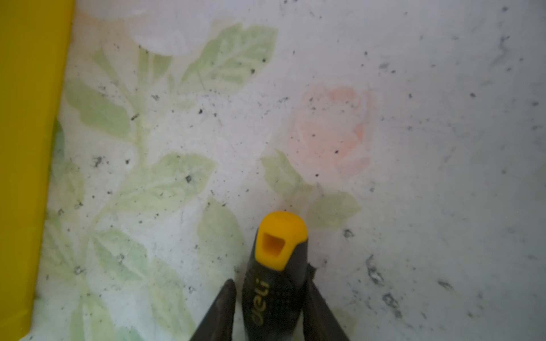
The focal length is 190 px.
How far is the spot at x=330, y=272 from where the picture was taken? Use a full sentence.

The spot at x=330, y=272 has a depth from the camera of 9.5 cm.

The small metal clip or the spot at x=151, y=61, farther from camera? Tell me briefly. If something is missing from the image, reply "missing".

missing

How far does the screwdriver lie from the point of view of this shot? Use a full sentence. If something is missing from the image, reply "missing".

The photo places the screwdriver at a depth of 7.6 cm.

